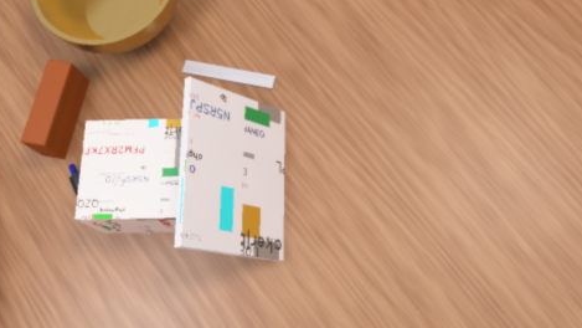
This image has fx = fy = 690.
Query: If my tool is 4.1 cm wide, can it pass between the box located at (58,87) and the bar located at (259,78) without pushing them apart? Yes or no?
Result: Yes
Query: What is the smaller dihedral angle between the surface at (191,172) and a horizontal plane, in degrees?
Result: 52 degrees
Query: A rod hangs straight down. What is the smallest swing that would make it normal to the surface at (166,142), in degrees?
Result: 0 degrees
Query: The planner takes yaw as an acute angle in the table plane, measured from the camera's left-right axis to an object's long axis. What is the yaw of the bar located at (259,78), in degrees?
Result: 13 degrees
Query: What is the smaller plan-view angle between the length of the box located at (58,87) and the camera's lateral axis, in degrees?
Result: 79 degrees
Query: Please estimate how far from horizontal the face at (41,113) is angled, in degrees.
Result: 0 degrees
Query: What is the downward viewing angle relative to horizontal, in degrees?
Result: 74 degrees
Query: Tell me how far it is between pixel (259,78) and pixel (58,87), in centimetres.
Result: 16.9 cm
